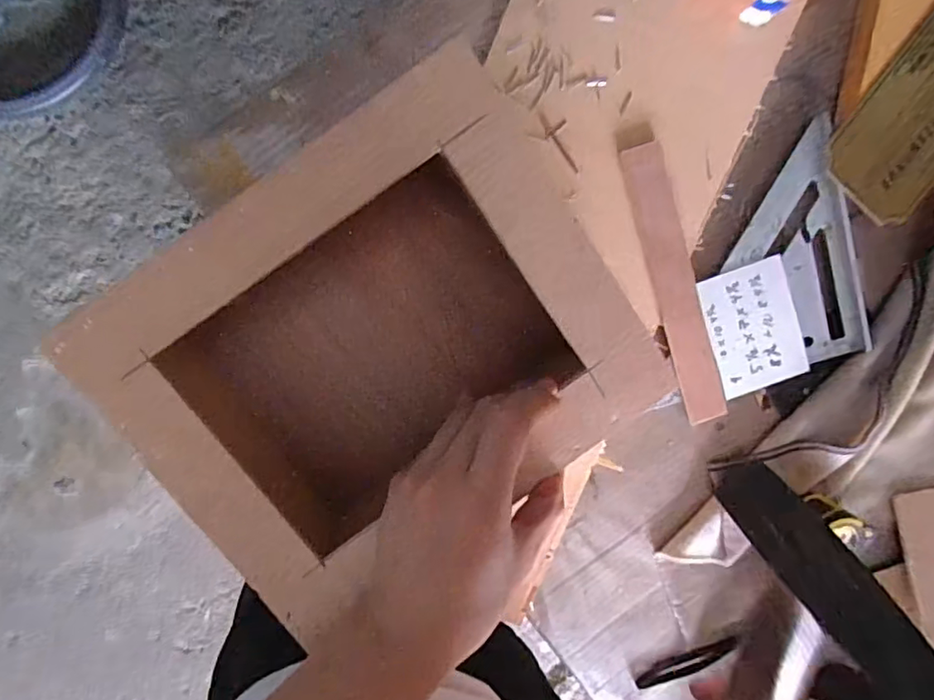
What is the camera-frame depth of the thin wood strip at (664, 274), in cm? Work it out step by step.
Opposite edges: (632, 126), (710, 421)
Physical size across the view ~ 23.1 cm
Size in pixels = sqrt((710 - 632)**2 + (421 - 126)**2) = 305 px
Focal length ~ 560 px
Depth = focal length * physical size / size in pixels = 560 * 23.1 / 305 = 42.4 cm
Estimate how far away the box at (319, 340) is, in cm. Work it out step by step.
Opposite edges: (144, 464), (558, 166)
Physical size across the view ~ 31.6 cm
Size in pixels = sqrt((558 - 144)**2 + (464 - 166)**2) = 510 px
Depth = focal length * physical size / size in pixels = 560 * 31.6 / 510 = 34.7 cm
